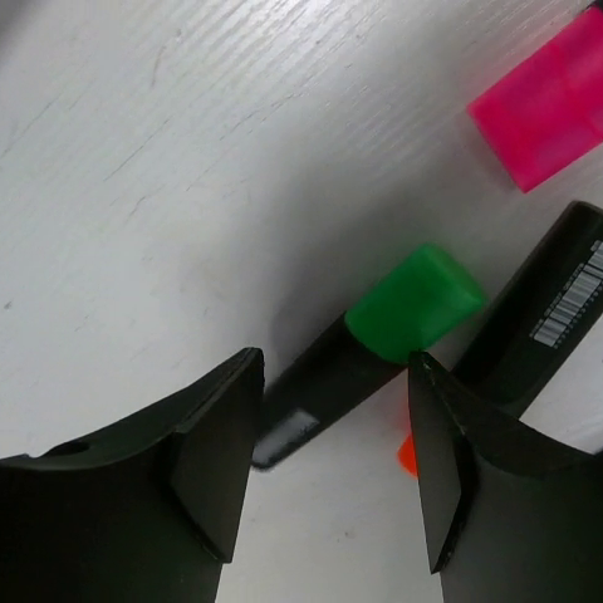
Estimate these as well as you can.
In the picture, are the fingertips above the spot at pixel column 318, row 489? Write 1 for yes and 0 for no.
1
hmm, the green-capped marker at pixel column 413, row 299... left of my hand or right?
Right
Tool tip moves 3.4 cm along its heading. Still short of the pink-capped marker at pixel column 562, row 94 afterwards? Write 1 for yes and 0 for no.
0
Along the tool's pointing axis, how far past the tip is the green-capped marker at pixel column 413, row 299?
0.7 cm
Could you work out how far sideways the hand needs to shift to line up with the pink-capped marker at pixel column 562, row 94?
5.1 cm right
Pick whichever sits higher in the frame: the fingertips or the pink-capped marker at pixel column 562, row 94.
The pink-capped marker at pixel column 562, row 94
